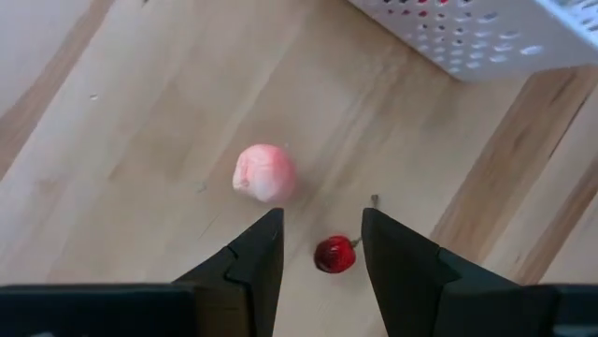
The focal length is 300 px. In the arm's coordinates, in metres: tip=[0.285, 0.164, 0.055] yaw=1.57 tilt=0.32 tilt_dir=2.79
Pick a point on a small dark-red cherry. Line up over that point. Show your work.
Small dark-red cherry: pixel (334, 253)
Where the gripper would land: (305, 198)
Offset right in the image ≈ 0.014 m
Offset up in the image ≈ -0.029 m
Image right, in the arm's axes = (cos(yaw), sin(yaw)) = (cos(1.57), sin(1.57)) = (0.001, 1.000)
Image up, in the arm's axes = (-sin(yaw), cos(yaw)) = (-1.000, 0.001)
Move = offset right × image right + offset up × image up = 0.014 × (0.001, 1.000) + (-0.029) × (-1.000, 0.001) = (0.029, 0.014) m
New position = tip + move = (0.285, 0.164) + (0.029, 0.014) = (0.314, 0.178) m
Length of the move = √(0.029² + 0.014²) = 0.032 m
Lined up already (within 0.02 m)? 0.032 ≥ 0.02, so no
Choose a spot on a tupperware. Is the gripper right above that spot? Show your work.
Tupperware: pixel (486, 37)
Where the gripper would land: (305, 198)
Offset right in the image ≈ 0.071 m
Offset up in the image ≈ 0.074 m
Image right, in the arm's axes = (cos(yaw), sin(yaw)) = (cos(1.57), sin(1.57)) = (0.001, 1.000)
Image up, in the arm's axes = (-sin(yaw), cos(yaw)) = (-1.000, 0.001)
Move = offset right × image right + offset up × image up = 0.071 × (0.001, 1.000) + 0.074 × (-1.000, 0.001) = (-0.074, 0.071) m
New position = tip + move = (0.285, 0.164) + (-0.074, 0.071) = (0.211, 0.235) m
Length of the move = √((-0.074)² + 0.071²) = 0.103 m
Lined up (within 0.02 m)? 0.103 ≥ 0.02, so no
